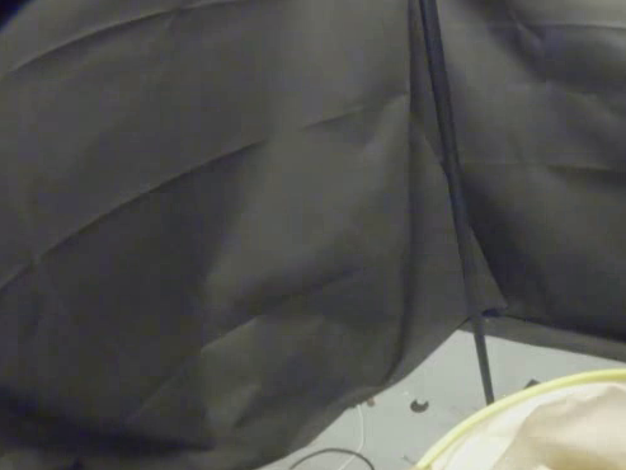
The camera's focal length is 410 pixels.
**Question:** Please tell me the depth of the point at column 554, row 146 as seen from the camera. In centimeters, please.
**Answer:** 70.3 cm.

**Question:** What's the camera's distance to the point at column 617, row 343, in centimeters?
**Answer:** 71.9 cm.

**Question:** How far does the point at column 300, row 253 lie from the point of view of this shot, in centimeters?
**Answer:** 79.1 cm.

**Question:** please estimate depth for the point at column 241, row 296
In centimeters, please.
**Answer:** 76.9 cm.

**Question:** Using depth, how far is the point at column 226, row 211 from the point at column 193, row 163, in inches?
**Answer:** 4.6 in.

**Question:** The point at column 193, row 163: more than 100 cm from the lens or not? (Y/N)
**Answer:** N.

